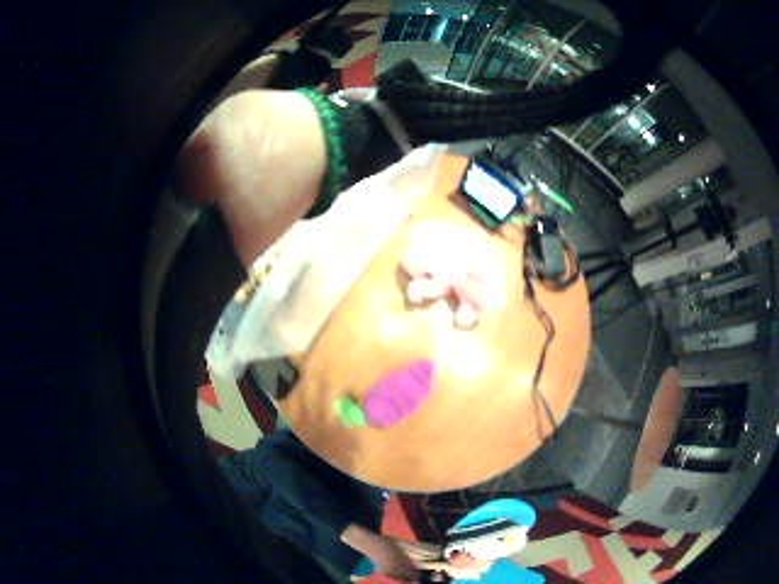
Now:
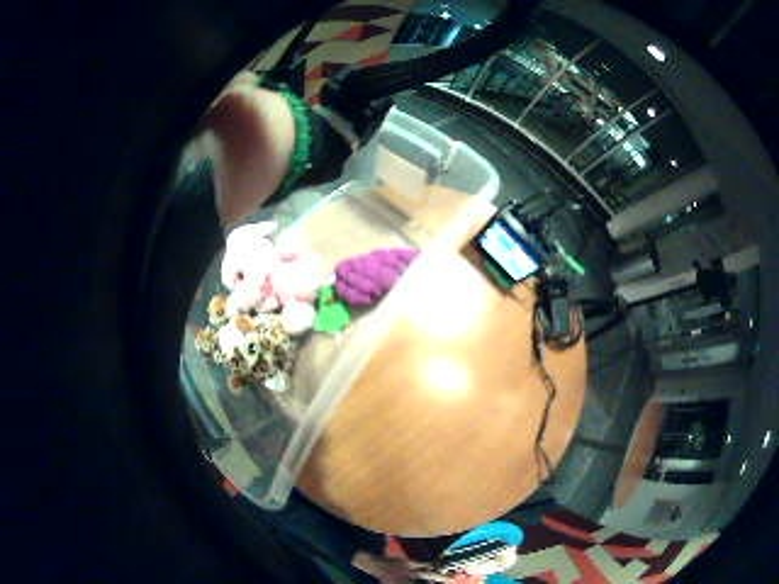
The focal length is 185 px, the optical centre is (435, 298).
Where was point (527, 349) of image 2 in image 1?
[519, 285]
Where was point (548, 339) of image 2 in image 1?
[543, 278]
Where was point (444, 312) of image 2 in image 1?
[431, 245]
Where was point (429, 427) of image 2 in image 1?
[415, 352]
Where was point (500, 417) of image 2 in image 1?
[492, 351]
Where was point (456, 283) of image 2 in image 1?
[443, 222]
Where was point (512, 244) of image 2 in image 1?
[491, 182]
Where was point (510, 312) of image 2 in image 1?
[499, 250]
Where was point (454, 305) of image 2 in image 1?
[440, 240]
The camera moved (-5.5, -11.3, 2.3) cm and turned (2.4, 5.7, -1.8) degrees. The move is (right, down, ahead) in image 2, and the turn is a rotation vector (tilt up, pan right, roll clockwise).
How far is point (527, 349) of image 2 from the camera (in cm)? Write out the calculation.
Same point in image 1: (519, 285)
Lens distortion: too large to triangulate
Estimated depth ≈ 35.1 cm
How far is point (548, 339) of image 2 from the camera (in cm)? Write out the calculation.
Same point in image 1: (543, 278)
Lens distortion: too large to triangulate
Estimated depth ≈ 35.9 cm
